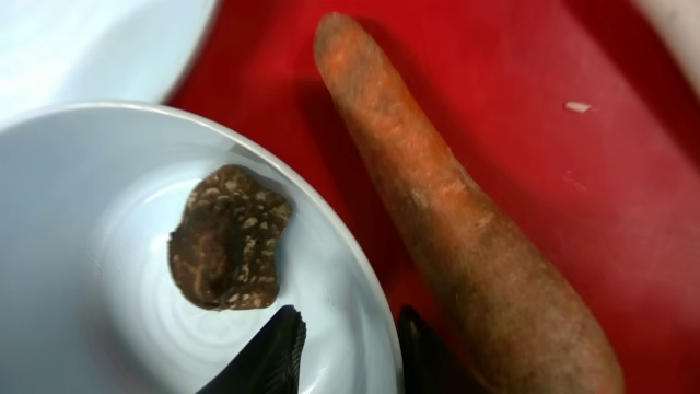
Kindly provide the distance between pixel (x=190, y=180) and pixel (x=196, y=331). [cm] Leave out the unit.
5.4

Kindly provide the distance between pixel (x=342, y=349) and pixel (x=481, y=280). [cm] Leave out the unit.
5.4

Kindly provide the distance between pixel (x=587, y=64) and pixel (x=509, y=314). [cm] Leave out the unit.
7.8

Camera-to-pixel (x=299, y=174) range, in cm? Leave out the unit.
11.4

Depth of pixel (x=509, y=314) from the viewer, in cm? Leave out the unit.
8.5

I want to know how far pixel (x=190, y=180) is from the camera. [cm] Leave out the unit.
12.0

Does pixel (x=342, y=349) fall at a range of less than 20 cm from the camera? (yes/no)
Yes.

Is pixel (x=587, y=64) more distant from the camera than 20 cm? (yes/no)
No.

